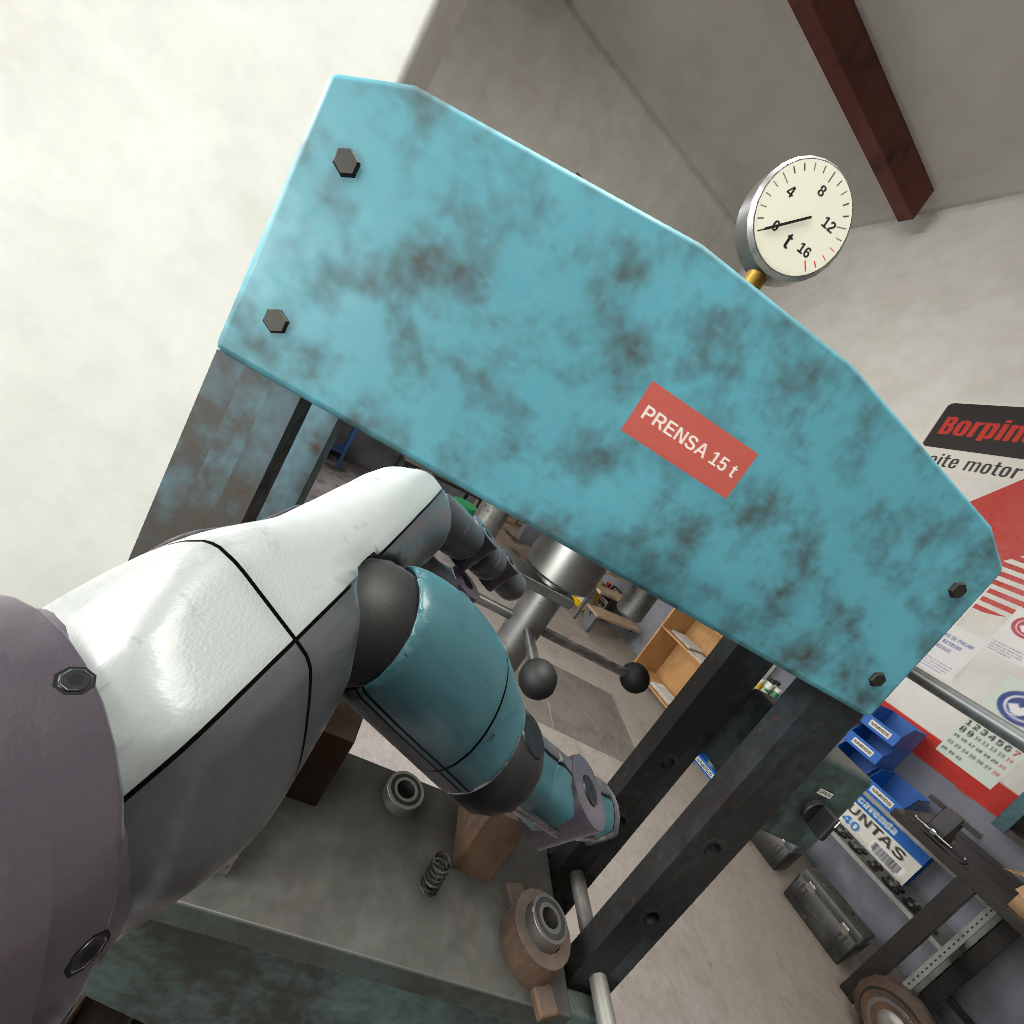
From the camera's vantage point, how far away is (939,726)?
9.424 ft

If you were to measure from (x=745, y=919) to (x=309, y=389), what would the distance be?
11.105 ft

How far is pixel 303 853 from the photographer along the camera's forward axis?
587mm

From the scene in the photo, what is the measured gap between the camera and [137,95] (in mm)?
560

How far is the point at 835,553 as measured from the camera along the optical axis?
463 mm

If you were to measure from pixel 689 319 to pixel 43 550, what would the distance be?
1089 mm

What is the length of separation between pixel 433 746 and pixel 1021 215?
643.5cm

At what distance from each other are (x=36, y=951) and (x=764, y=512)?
0.516 metres

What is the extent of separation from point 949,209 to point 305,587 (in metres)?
6.878

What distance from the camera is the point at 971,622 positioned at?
2.945m

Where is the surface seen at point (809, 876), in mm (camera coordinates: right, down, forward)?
(1868, 2289, 2566)

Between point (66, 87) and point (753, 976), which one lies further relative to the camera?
point (753, 976)

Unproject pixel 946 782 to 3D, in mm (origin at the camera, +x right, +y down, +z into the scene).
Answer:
(2923, 1820, 2749)

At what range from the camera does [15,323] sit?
60.8 cm

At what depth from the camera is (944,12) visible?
300.5cm

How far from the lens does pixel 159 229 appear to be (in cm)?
61.7

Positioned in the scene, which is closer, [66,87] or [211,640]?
[211,640]

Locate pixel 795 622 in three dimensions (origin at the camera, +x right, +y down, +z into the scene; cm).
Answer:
(33.5, 13.1, 48.3)

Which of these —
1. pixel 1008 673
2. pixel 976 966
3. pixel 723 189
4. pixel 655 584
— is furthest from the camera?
pixel 723 189

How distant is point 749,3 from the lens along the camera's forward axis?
11.808 feet

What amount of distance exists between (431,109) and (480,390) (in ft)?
0.721

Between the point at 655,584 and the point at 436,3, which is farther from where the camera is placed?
the point at 436,3

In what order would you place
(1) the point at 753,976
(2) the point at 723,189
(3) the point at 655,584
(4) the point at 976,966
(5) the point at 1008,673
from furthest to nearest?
(2) the point at 723,189
(5) the point at 1008,673
(4) the point at 976,966
(1) the point at 753,976
(3) the point at 655,584
